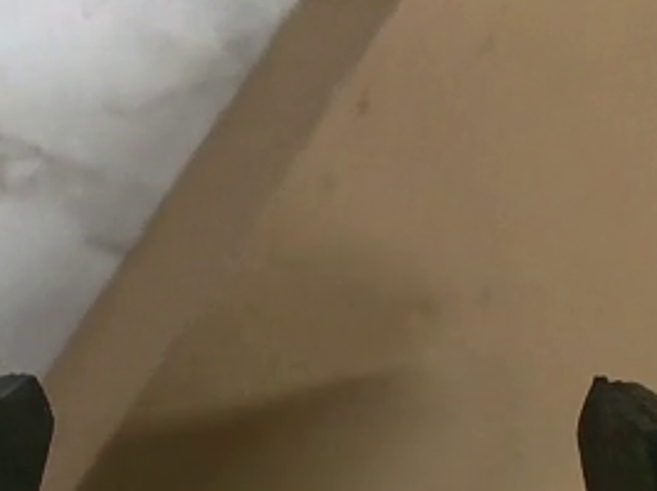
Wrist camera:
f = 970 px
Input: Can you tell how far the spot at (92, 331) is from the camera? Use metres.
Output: Around 0.200m
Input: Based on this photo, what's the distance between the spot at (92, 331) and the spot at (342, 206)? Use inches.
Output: Around 2.6in
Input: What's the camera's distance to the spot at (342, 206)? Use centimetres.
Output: Around 16.4cm
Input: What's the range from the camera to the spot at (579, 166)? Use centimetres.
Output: Around 18.2cm
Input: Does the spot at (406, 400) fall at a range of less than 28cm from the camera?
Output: Yes
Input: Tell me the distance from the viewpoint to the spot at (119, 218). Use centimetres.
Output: Around 21.1cm
